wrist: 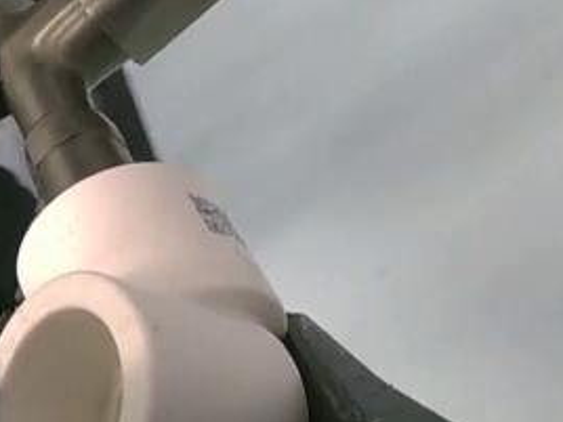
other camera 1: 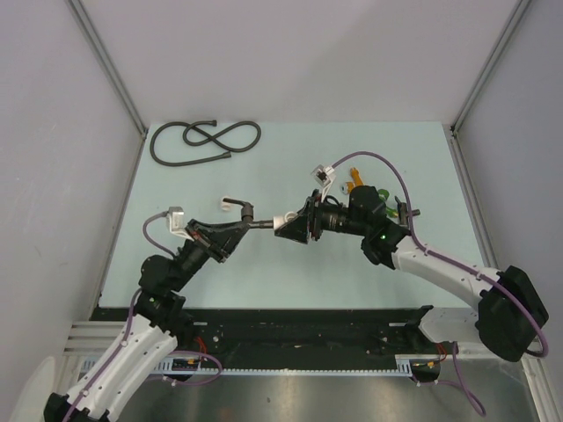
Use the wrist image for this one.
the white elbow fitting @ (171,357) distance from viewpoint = 10.1cm
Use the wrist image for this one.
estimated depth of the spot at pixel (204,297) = 11.9cm
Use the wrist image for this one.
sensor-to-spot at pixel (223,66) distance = 56.9cm
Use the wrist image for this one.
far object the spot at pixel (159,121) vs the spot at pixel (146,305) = the spot at pixel (159,121)
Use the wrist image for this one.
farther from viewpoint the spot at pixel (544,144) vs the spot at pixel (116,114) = the spot at pixel (116,114)
